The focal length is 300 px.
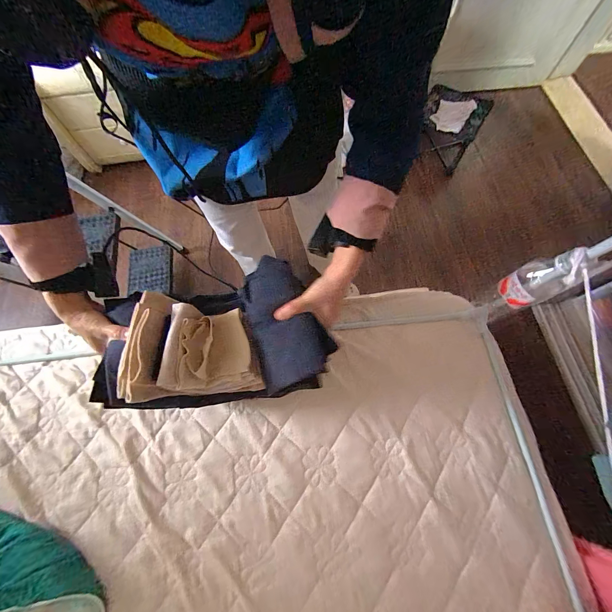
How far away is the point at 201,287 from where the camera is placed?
4.062 feet

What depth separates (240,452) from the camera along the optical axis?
1.710 feet

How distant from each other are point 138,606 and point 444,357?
25.89 inches

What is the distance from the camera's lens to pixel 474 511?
49.4 cm

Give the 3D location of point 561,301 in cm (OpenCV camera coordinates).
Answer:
(98.7, -1.7, 114.1)

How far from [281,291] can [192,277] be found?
0.877 metres

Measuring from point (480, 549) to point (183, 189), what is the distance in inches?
31.64

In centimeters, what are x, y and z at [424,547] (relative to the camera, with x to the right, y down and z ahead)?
(19.2, 39.0, 47.7)

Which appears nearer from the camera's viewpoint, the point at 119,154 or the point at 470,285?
the point at 470,285

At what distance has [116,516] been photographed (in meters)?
0.491

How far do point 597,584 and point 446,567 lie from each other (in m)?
0.254

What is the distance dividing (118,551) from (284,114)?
0.744 meters

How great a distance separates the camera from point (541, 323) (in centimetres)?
117.5

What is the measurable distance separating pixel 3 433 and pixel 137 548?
1.076 feet

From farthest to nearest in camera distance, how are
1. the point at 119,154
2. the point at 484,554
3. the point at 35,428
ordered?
1. the point at 119,154
2. the point at 35,428
3. the point at 484,554

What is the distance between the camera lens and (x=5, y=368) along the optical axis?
0.582 m

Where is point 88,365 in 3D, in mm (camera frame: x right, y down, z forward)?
(-427, 117, 581)

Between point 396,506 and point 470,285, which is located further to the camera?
point 470,285

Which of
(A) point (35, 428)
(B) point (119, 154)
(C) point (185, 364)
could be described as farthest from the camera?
(B) point (119, 154)

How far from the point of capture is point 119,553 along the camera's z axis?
1.545 ft

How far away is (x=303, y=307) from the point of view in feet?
1.423

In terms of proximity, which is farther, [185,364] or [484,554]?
[484,554]

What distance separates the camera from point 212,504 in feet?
1.615
